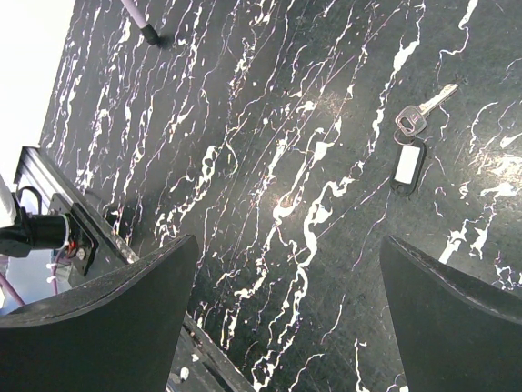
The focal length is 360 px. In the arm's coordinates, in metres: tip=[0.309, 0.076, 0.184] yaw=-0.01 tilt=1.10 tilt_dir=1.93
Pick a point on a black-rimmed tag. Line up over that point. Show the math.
Black-rimmed tag: at (411, 154)
Going straight down, the gripper lands at: (413, 241)
Offset right in the image ≈ 0.003 m
Offset up in the image ≈ 0.071 m
Image right, in the arm's axes = (cos(yaw), sin(yaw)) = (cos(-0.01), sin(-0.01)) = (1.000, -0.010)
Image up, in the arm's axes = (-sin(yaw), cos(yaw)) = (0.010, 1.000)
Move = offset right · image right + offset up · image up = 0.003 · (1.000, -0.010) + 0.071 · (0.010, 1.000) = (0.004, 0.071) m
New position = tip + move = (0.309, 0.076) + (0.004, 0.071) = (0.313, 0.147) m
Distance to move = √(0.004² + 0.071²) = 0.071 m
Lined up before moving (within 0.02 m)? 0.071 ≥ 0.02, so no
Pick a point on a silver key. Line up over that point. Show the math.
Silver key: at (415, 115)
Going straight down, the gripper lands at: (413, 241)
Offset right in the image ≈ 0.007 m
Offset up in the image ≈ 0.103 m
Image right, in the arm's axes = (cos(yaw), sin(yaw)) = (cos(-0.01), sin(-0.01)) = (1.000, -0.010)
Image up, in the arm's axes = (-sin(yaw), cos(yaw)) = (0.010, 1.000)
Move = offset right · image right + offset up · image up = 0.007 · (1.000, -0.010) + 0.103 · (0.010, 1.000) = (0.008, 0.103) m
New position = tip + move = (0.309, 0.076) + (0.008, 0.103) = (0.317, 0.179) m
Distance to move = √(0.008² + 0.103²) = 0.103 m
Lined up before moving (within 0.02 m)? 0.103 ≥ 0.02, so no
